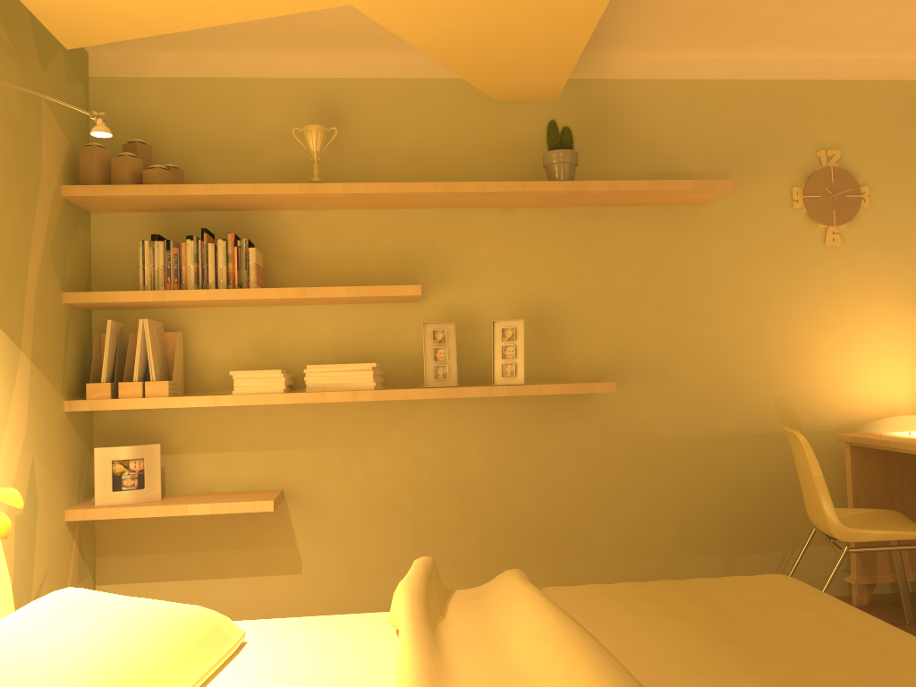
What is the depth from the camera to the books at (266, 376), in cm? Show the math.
Edges: (232, 375), (293, 375)
Real span across the view ≈ 24.3 cm
Span in the image = 293 - 232 = 61 px
Focal length ≈ 790 px
Depth = focal length * real span / span in the image = 790 * 24.3 / 61 = 314.7 cm
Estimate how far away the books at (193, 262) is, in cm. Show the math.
Edges: (192, 235), (192, 289)
Real span across the view ≈ 21.2 cm
Span in the image = 289 - 235 = 54 px
Depth = focal length * real span / span in the image = 790 * 21.2 / 54 = 310.1 cm
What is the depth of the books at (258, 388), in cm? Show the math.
Edges: (233, 388), (290, 388)
Real span across the view ≈ 22.5 cm
Span in the image = 290 - 233 = 57 px
Depth = focal length * real span / span in the image = 790 * 22.5 / 57 = 311.8 cm
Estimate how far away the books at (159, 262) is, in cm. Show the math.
Edges: (158, 234), (158, 290)
Real span across the view ≈ 21.9 cm
Span in the image = 290 - 234 = 56 px
Depth = focal length * real span / span in the image = 790 * 21.9 / 56 = 308.9 cm
